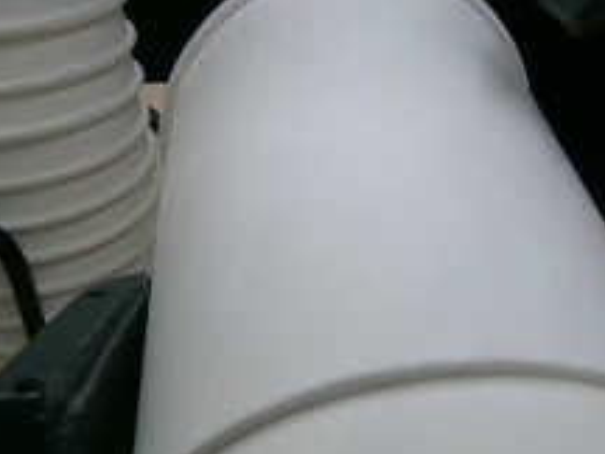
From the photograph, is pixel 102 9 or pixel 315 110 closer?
pixel 315 110

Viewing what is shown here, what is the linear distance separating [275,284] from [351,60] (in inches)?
1.52

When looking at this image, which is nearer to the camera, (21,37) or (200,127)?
(200,127)

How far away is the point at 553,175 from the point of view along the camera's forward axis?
78mm

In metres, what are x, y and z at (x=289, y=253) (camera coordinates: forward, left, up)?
(0.066, 0.001, -0.003)

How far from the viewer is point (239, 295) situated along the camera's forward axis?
66mm

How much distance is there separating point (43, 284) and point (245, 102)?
0.438 feet

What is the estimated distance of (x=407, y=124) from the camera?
76mm

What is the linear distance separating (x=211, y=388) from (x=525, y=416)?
0.03 metres

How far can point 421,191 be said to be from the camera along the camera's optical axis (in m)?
0.07

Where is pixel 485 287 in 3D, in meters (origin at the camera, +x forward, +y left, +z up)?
(0.059, -0.018, -0.006)

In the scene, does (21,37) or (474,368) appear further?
(21,37)

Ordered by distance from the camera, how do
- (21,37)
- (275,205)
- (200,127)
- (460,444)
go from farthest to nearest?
(21,37)
(200,127)
(275,205)
(460,444)

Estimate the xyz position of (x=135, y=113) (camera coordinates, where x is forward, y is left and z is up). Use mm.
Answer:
(206, 55, 37)

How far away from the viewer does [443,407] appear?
50mm

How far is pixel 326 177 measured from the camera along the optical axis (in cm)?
7.1

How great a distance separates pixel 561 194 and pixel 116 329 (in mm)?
61

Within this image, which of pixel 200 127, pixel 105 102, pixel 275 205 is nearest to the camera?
pixel 275 205

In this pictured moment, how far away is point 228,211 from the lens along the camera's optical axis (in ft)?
0.25

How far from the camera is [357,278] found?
2.37 inches

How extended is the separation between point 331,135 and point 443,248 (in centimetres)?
2.2

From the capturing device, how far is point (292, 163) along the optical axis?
0.07 meters

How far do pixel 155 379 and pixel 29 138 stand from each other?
0.410 ft
